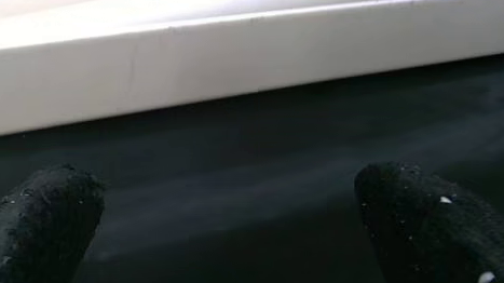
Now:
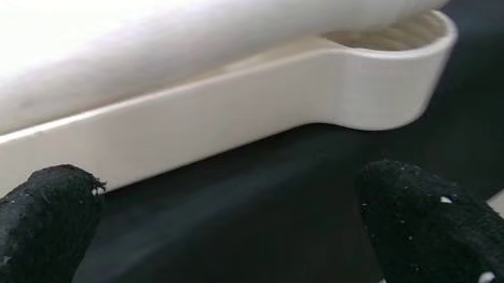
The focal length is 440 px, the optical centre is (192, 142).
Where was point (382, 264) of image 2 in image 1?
on the gripper
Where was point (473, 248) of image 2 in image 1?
on the gripper
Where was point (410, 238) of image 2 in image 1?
on the gripper
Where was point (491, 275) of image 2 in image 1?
on the gripper
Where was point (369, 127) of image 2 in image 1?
out of view
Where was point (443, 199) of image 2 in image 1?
on the gripper
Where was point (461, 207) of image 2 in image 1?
on the gripper
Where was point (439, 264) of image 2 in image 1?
on the gripper
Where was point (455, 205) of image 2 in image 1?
on the gripper
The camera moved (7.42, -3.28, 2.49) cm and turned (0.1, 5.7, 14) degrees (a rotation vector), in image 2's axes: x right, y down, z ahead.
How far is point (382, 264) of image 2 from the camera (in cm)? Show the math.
Match in image 1: it moves with the camera, so can't triangulate
Estimated depth ≈ 9.0 cm
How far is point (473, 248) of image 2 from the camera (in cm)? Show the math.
Match in image 1: it moves with the camera, so can't triangulate
Estimated depth ≈ 6.4 cm
